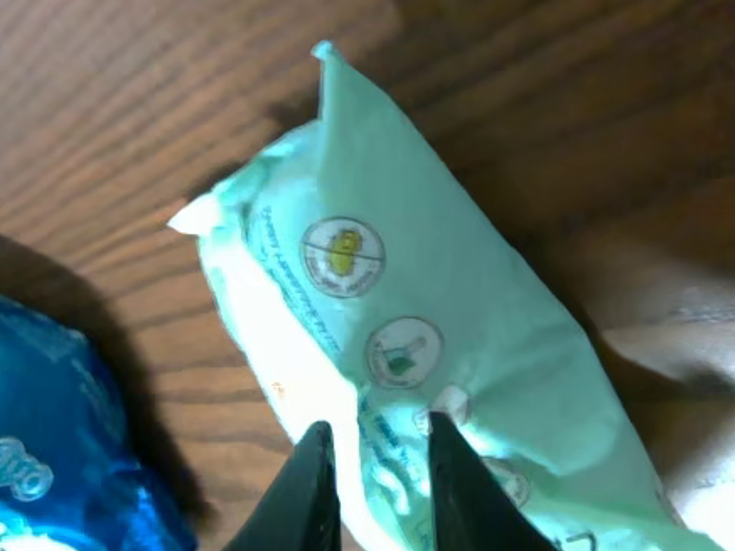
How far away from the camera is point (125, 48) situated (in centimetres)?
14.0

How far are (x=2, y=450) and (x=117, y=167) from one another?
8.5 centimetres

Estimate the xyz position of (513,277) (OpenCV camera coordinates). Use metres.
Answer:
(0.028, 0.000, 0.104)

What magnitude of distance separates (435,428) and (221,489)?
0.119 metres

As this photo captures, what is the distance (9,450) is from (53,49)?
0.113 meters

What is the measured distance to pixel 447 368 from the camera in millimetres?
103

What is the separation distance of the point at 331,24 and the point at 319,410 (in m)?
0.080

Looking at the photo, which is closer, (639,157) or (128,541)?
(639,157)

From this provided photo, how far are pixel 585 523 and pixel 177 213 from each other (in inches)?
4.78

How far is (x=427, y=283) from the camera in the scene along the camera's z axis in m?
0.102

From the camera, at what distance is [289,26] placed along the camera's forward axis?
0.116m

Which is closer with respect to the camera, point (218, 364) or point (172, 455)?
point (218, 364)

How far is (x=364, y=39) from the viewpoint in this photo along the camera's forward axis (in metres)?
0.109

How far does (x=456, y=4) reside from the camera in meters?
0.098

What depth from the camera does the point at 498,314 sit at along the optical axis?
10.4 cm

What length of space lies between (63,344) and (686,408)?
0.563 ft

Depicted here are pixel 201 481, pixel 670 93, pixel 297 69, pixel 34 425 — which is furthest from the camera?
pixel 201 481

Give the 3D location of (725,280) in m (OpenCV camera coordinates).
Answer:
(0.060, 0.001, 0.092)

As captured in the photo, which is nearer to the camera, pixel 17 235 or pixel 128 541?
pixel 128 541

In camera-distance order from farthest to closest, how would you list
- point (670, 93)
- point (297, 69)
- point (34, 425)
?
point (34, 425), point (297, 69), point (670, 93)

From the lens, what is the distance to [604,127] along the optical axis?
3.66 inches

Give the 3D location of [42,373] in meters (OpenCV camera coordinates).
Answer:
(-0.098, 0.029, 0.164)

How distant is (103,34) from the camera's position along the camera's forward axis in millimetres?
142
